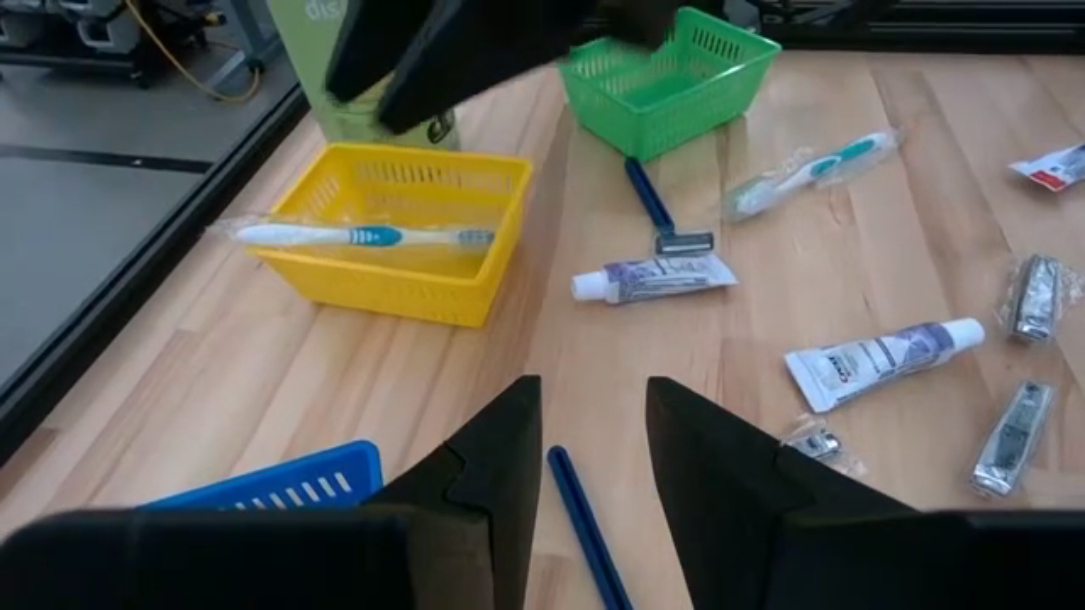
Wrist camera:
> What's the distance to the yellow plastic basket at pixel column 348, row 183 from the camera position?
Its depth is about 400 mm.
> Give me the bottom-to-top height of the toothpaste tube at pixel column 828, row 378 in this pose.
I'd say 25 mm.
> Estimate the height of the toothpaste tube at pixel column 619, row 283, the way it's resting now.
It's 23 mm tall.
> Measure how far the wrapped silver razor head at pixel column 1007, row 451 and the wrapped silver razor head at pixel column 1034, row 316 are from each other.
Approximately 97 mm.
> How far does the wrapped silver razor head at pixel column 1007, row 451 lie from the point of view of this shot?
Looks like 257 mm.
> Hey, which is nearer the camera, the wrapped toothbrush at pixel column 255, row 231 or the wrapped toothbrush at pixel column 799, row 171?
I'd say the wrapped toothbrush at pixel column 255, row 231.
